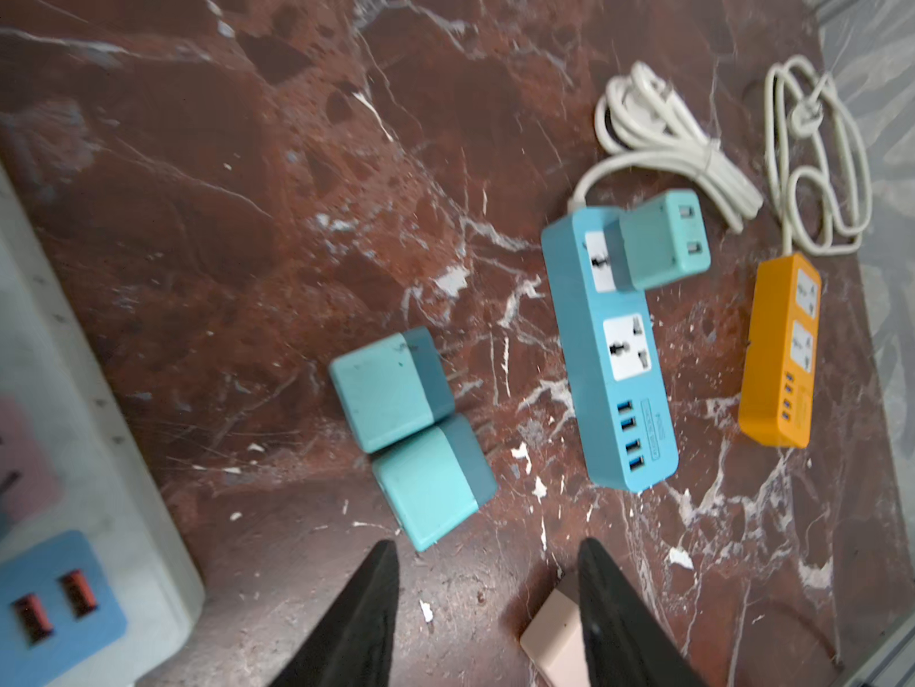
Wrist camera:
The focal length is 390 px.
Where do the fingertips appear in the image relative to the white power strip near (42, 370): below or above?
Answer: below
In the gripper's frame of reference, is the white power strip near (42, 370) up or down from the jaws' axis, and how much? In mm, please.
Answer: up 28 mm
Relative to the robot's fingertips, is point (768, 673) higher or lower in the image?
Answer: lower
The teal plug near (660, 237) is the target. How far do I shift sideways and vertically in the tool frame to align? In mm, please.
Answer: right 90 mm, up 42 mm
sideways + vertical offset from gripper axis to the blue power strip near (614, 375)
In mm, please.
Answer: right 74 mm, down 31 mm
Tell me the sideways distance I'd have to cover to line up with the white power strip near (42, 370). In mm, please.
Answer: left 134 mm
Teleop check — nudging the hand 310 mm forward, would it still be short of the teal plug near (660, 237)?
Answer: no
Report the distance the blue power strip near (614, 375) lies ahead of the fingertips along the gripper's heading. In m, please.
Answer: 0.130 m
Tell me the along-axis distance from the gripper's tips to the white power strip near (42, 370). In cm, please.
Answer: 3.7 cm
